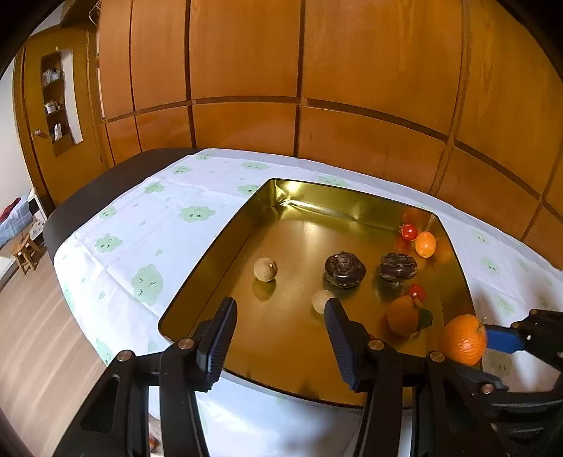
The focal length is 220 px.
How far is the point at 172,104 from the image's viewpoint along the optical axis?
58.6 centimetres

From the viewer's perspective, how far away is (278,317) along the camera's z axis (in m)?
0.209

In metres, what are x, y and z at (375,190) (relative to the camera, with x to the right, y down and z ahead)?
(0.207, -0.118, 0.424)

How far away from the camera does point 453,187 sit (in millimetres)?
407

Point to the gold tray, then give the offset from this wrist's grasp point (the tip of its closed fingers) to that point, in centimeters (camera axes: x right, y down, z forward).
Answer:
(197,281), offset (-7.7, 0.0, 6.0)

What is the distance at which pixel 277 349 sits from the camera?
0.184 meters

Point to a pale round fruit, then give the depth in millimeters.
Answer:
(319,300), 201 millimeters

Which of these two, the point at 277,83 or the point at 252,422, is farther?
the point at 277,83

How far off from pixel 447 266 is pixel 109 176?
865 millimetres

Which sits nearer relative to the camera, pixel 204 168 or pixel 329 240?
pixel 329 240

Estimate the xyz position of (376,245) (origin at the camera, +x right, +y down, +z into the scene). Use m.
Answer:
(0.141, 0.001, 0.292)

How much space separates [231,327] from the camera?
0.339 ft

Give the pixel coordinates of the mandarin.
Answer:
(463, 339)

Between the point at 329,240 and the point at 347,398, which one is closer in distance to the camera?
the point at 347,398

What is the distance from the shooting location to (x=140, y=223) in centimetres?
32.6

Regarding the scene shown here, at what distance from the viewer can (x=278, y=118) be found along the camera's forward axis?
508 millimetres

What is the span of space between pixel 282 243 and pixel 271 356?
15.2 centimetres

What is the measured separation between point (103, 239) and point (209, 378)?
36.8 centimetres

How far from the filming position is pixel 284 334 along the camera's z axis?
0.195 metres

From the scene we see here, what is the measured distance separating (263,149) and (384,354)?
61.5 centimetres
